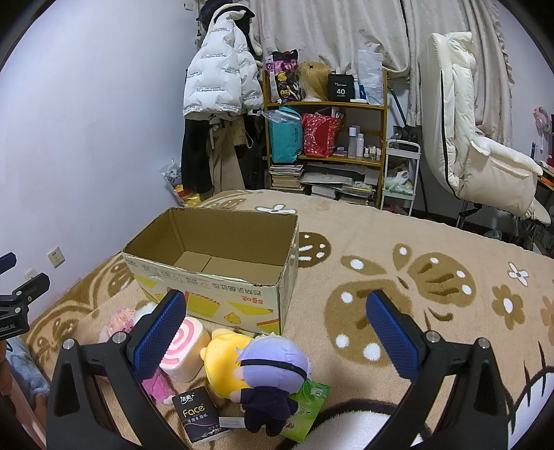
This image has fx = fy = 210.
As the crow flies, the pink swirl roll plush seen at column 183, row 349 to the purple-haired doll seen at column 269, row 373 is 108 millimetres.
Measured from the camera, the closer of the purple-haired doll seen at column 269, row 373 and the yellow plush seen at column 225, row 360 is the purple-haired doll.
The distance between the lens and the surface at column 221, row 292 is 233 millimetres.
